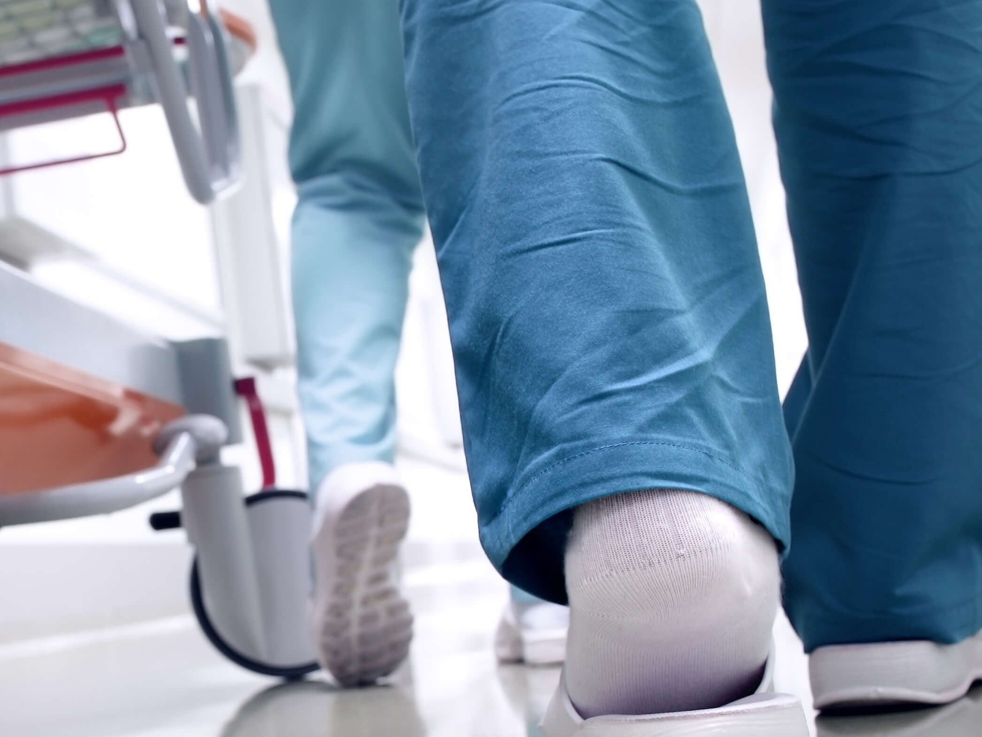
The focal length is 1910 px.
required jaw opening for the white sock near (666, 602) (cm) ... 8.3
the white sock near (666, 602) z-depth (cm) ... 67.7
